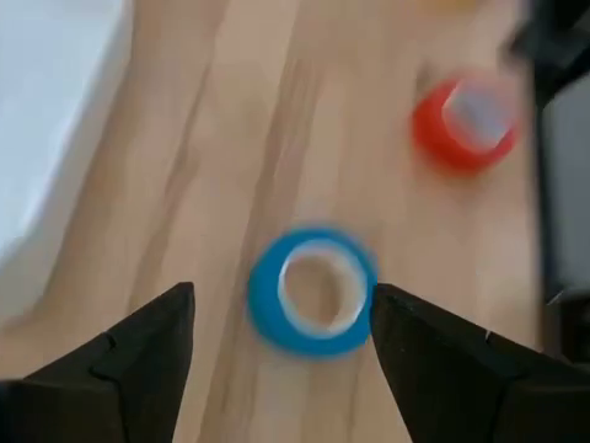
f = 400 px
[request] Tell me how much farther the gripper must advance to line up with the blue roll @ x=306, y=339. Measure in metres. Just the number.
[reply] 0.052
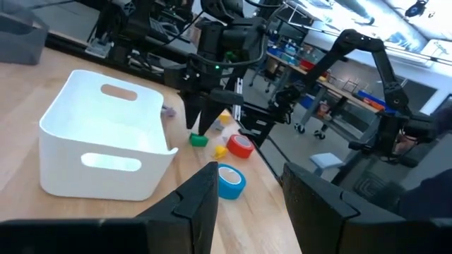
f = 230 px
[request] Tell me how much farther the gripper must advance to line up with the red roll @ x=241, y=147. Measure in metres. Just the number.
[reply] 0.371
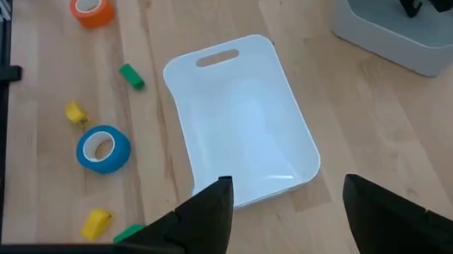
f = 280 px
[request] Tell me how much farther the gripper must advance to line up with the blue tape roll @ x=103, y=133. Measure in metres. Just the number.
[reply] 0.258
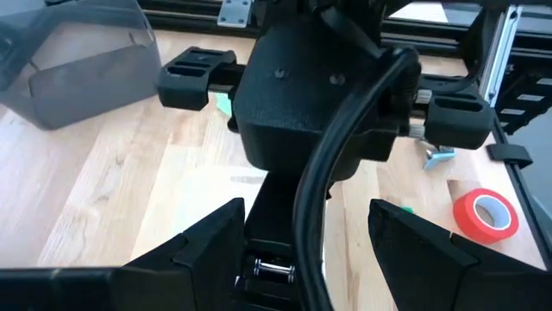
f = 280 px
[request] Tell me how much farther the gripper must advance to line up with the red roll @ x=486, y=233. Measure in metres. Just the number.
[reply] 0.166
